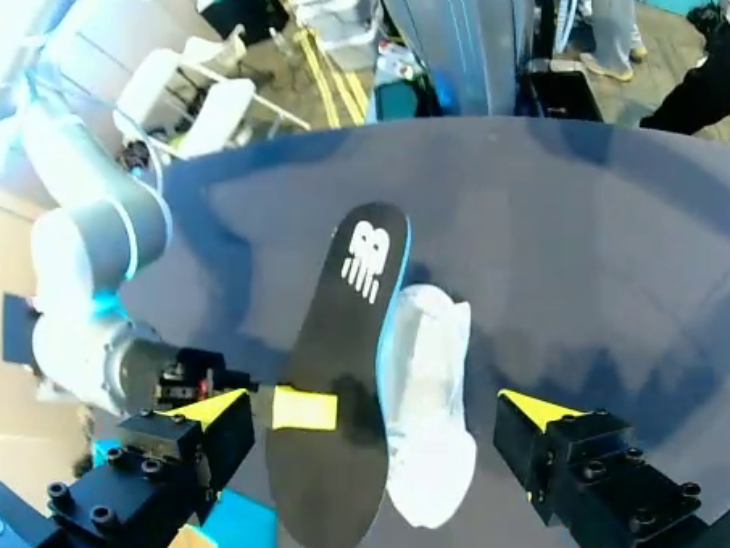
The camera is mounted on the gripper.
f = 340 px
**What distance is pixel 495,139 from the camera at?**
Around 17.5 inches

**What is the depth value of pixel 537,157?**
Around 16.4 inches

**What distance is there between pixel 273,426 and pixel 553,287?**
Around 13.8 inches

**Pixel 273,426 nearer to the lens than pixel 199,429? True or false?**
False

